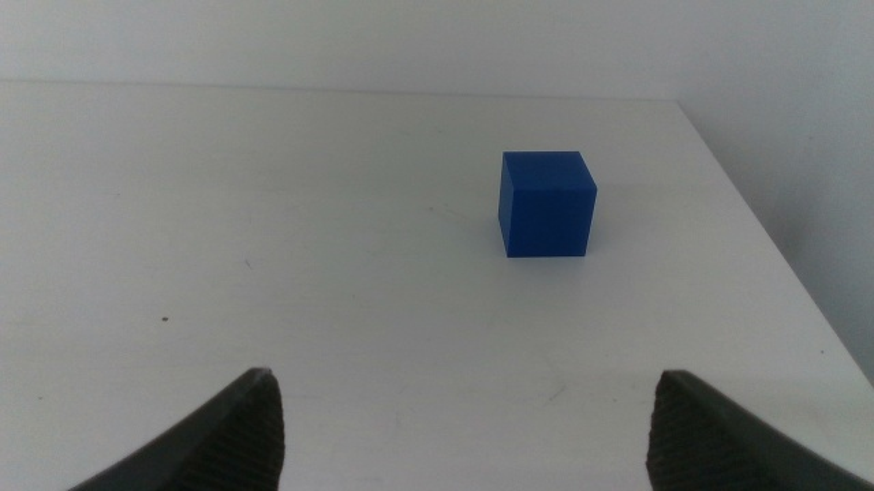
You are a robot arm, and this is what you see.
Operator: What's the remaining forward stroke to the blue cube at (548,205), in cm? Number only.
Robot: 26.3
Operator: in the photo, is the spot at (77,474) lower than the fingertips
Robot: yes
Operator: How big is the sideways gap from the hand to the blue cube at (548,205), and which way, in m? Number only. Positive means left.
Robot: -0.062
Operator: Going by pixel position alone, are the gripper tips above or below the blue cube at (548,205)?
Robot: below
